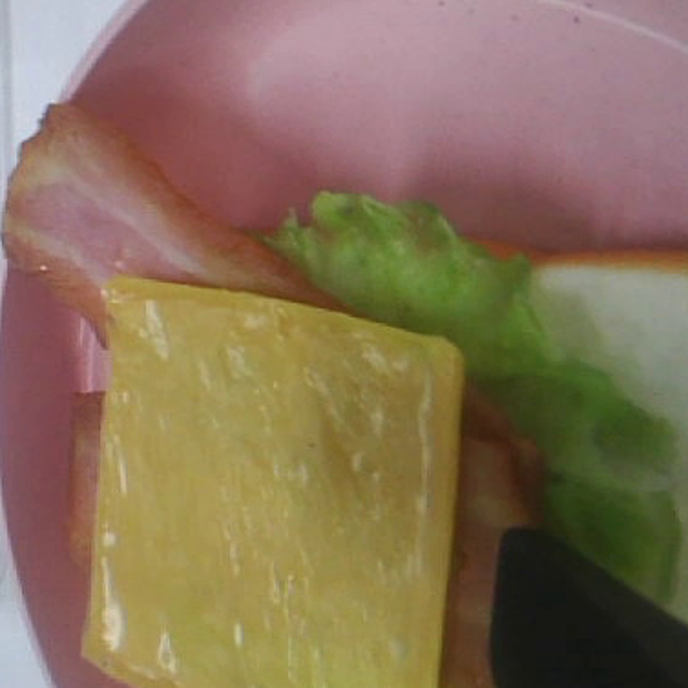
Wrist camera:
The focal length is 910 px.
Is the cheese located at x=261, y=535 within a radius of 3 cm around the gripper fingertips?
No.
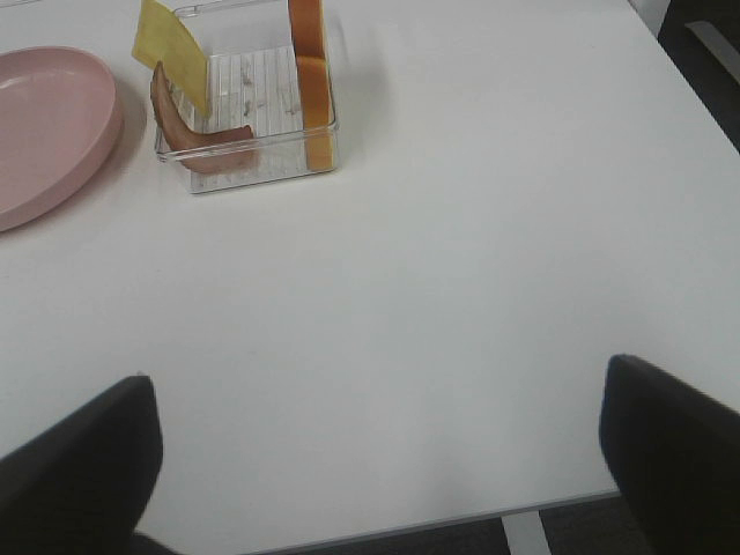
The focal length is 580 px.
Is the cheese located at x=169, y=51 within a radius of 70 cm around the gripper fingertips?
Yes.
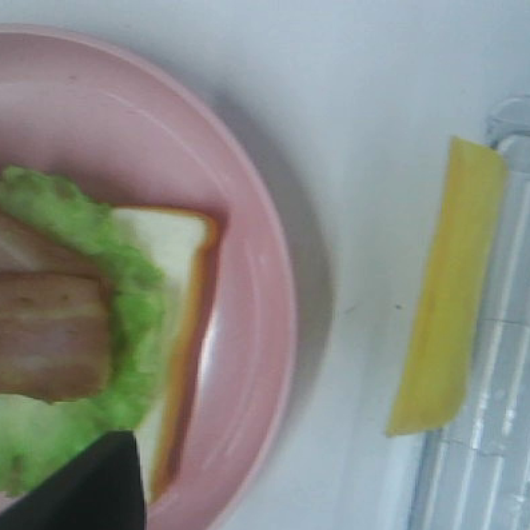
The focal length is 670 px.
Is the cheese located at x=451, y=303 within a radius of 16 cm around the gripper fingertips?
Yes.
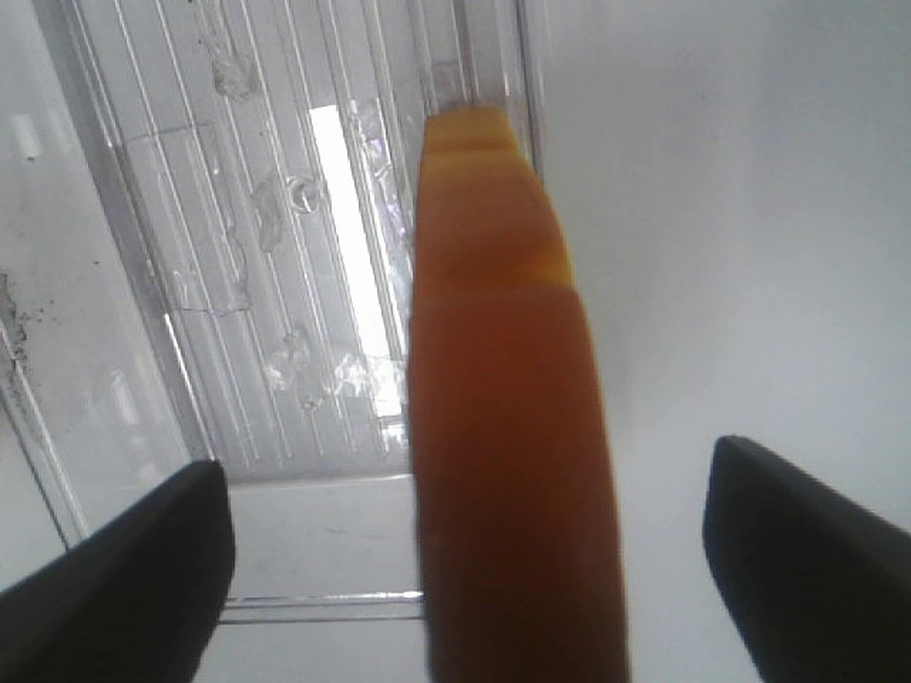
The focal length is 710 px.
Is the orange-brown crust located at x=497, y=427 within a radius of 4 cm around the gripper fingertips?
No.
